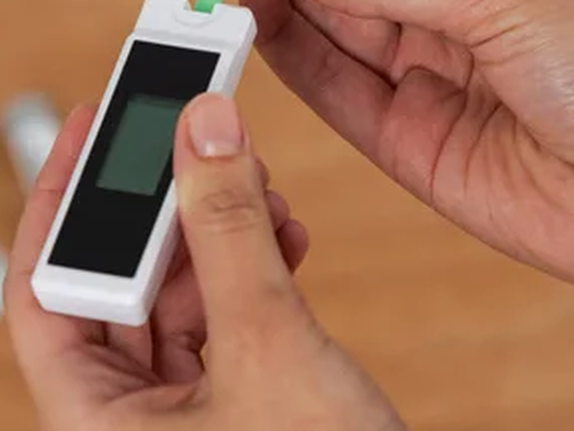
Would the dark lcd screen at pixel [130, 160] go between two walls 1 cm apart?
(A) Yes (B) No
B
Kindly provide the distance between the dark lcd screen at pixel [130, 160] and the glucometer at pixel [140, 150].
0.4 cm
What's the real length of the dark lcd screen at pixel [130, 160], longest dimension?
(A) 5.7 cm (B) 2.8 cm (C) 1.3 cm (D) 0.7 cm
A
